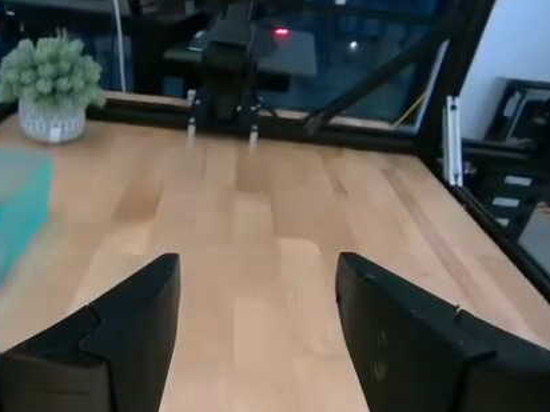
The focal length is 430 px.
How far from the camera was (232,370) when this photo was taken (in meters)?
0.328

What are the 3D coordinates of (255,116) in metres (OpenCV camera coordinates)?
(-0.036, -0.155, 0.749)

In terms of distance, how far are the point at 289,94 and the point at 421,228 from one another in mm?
564

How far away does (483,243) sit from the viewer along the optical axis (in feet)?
1.882

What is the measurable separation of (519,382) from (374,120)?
0.831 metres

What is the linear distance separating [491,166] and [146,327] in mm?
843

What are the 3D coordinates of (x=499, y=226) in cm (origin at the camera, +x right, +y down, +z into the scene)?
(29.7, 2.6, 61.7)

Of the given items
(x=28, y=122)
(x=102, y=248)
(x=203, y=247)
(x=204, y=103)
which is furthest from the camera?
(x=204, y=103)

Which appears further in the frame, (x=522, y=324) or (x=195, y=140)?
(x=195, y=140)

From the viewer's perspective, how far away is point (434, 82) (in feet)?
2.481

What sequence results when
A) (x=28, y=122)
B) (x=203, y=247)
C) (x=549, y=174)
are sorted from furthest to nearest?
(x=549, y=174) → (x=28, y=122) → (x=203, y=247)

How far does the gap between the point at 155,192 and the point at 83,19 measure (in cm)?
68.6

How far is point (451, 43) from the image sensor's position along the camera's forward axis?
2.380 ft

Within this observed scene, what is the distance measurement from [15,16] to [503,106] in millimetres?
3158

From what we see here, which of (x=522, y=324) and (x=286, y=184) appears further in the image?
(x=286, y=184)

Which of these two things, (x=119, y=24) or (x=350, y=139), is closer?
(x=350, y=139)

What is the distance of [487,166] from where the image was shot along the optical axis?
0.810 m

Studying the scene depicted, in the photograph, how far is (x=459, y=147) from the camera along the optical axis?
72.3cm

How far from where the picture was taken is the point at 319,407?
316mm

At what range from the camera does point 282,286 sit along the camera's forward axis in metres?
0.427

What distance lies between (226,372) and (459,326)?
282 mm

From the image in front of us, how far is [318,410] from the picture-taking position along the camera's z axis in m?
0.314

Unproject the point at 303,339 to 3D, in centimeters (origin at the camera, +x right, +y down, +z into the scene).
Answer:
(2.3, 11.2, 37.0)
